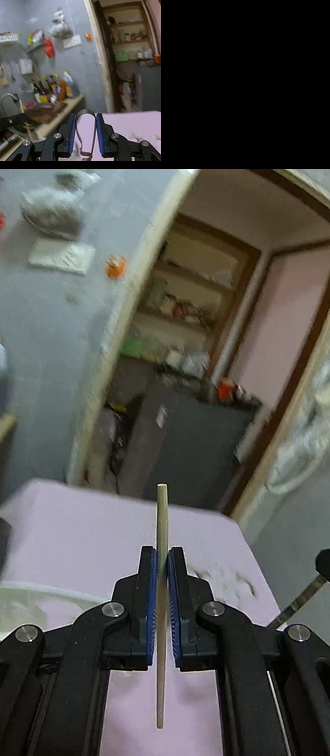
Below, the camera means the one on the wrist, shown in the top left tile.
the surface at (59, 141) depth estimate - 7 centimetres
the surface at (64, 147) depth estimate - 7 centimetres
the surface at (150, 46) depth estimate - 158 centimetres
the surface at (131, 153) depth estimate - 6 centimetres
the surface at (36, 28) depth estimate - 99 centimetres
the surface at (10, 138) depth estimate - 39 centimetres
